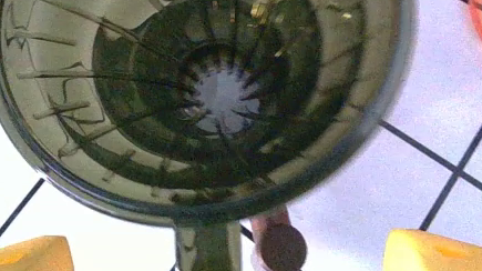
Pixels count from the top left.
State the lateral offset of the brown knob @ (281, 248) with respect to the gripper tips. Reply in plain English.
The lateral shift required before the jaws line up with the brown knob @ (281, 248) is 0.9 inches right.

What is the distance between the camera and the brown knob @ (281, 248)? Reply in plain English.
The depth at the brown knob @ (281, 248) is 6.4 inches.

